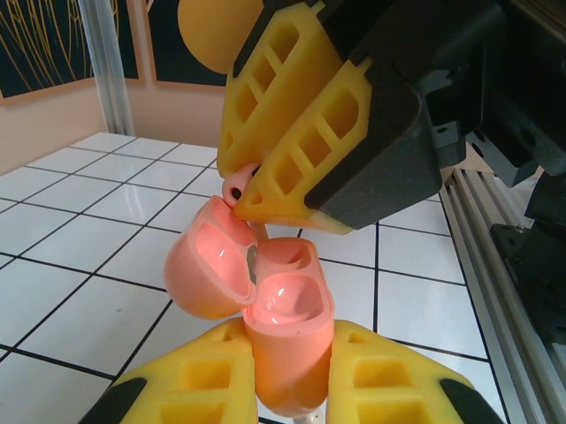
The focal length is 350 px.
Question: Is the spot at column 458, row 231 more in the foreground than the salmon-pink charging case at column 283, row 305?
[A] No [B] Yes
Answer: [A] No

Question: For the log: distance between the spot at column 481, row 123 and the salmon-pink charging case at column 283, row 305?
[A] 0.157 m [B] 0.072 m [C] 0.015 m [D] 0.033 m
Answer: [B] 0.072 m

Question: Can you tell me whether the spot at column 481, row 123 or the spot at column 67, row 299 is closer to the camera?
[A] the spot at column 481, row 123 [B] the spot at column 67, row 299
Answer: [A] the spot at column 481, row 123

Question: The spot at column 327, row 295 is how far from the camera?
[A] 0.040 m [B] 0.185 m [C] 0.087 m [D] 0.395 m
Answer: [C] 0.087 m

Question: What is the distance between the camera and the spot at column 204, row 47?
[A] 0.685 m [B] 0.316 m
Answer: [A] 0.685 m

Question: Compared to the spot at column 398, row 90, how much farther from the lens is the spot at column 528, row 374?
[A] 0.079 m [B] 0.133 m [C] 0.225 m [D] 0.381 m
Answer: [C] 0.225 m

